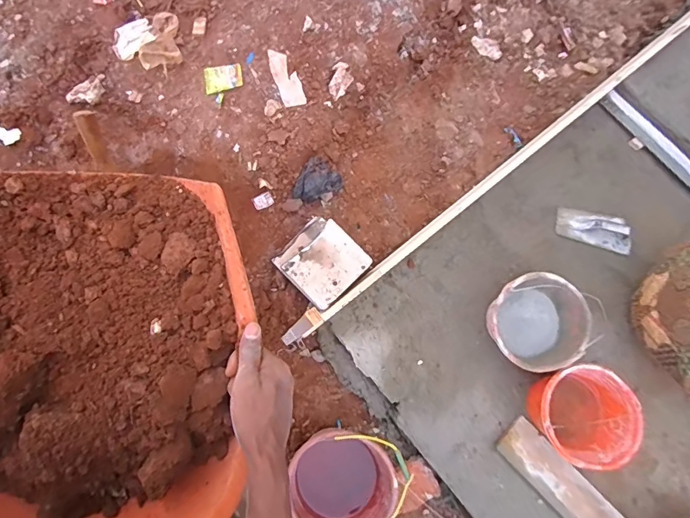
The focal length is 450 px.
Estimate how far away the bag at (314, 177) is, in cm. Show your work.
Endpoints: (327, 162), (293, 197)
Real size ≈ 15.2 cm
Size in pixels = √((327 - 293)² + (197 - 162)²) = 49 px
Distance = focal length · real size / size in pixels = 450 · 15.2 / 49 = 139.6 cm
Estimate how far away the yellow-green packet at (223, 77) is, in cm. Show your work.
Endpoints: (204, 81), (242, 77)
Real size ≈ 12.2 cm
Size in pixels = √((242 - 204)² + (81 - 77)²) = 38 px
Distance = focal length · real size / size in pixels = 450 · 12.2 / 38 = 144.5 cm
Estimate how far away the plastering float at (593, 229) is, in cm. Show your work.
Endpoints: (555, 223), (631, 238)
Real size ≈ 22.9 cm
Size in pixels = √((631 - 555)² + (238 - 223)²) = 77 px
Distance = focal length · real size / size in pixels = 450 · 22.9 / 77 = 133.8 cm
